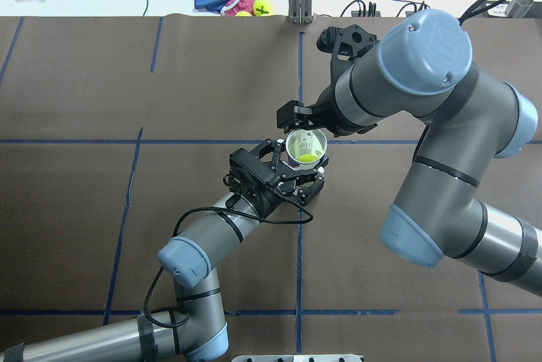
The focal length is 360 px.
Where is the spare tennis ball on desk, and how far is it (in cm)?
(260, 7), 112.2 cm
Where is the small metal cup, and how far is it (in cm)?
(516, 8), 107.8 cm
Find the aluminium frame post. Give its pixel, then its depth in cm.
(300, 12), 99.2 cm
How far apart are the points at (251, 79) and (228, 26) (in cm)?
19.6
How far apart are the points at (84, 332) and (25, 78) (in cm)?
76.4
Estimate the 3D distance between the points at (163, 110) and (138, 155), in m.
0.13
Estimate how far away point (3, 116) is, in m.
0.90
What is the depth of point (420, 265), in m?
0.79
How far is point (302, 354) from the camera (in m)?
0.72
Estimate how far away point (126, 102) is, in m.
0.93
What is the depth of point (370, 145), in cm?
89.5
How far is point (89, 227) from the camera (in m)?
0.82
